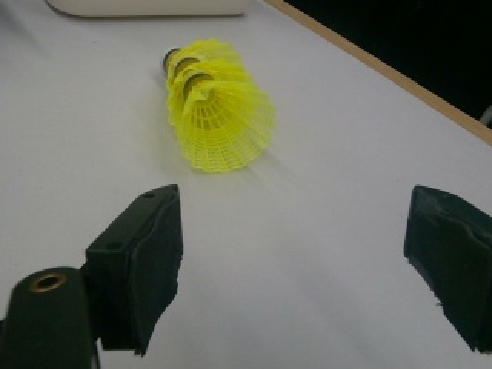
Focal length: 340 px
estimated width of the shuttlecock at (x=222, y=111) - 6.3 cm.
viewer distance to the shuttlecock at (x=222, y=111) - 22.7 cm.
